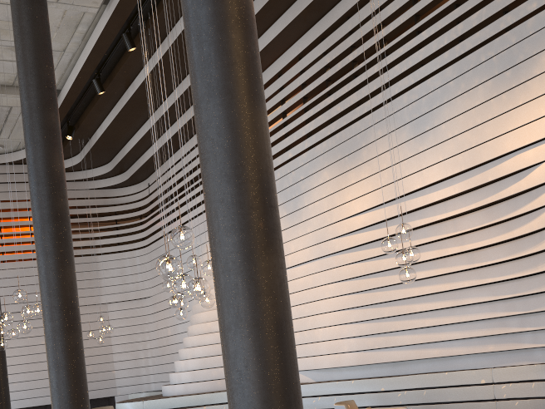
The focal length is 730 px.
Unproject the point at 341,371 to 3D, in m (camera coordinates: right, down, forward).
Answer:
(0.90, 2.15, 9.31)

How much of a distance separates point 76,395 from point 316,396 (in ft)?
11.0

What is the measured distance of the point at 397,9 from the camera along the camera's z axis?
8261 millimetres

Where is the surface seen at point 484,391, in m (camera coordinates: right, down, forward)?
(2.33, 2.03, 7.78)

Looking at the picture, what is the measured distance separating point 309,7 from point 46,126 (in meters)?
3.47

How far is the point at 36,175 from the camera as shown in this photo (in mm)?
7681

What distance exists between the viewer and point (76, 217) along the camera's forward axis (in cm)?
2042

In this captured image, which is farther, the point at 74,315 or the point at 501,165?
the point at 74,315

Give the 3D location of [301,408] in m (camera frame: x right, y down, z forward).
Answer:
(0.15, 1.01, 3.55)

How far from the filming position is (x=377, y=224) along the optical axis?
851cm

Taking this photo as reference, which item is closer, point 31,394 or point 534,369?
point 534,369

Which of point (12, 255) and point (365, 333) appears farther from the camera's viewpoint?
point (12, 255)

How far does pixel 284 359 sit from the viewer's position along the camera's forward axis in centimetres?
351

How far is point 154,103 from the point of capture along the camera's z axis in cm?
1271

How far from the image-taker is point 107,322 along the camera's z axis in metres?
15.5

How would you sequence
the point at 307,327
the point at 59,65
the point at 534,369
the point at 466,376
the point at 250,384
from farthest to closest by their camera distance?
the point at 59,65 → the point at 307,327 → the point at 466,376 → the point at 534,369 → the point at 250,384

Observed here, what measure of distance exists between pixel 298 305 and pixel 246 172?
6.49m

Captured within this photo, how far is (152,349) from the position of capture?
15228mm

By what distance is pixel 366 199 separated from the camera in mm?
8586

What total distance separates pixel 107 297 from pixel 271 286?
496 inches

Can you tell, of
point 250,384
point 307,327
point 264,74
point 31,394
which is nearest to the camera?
point 250,384

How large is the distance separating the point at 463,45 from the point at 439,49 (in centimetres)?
38

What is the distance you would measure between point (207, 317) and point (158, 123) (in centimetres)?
372
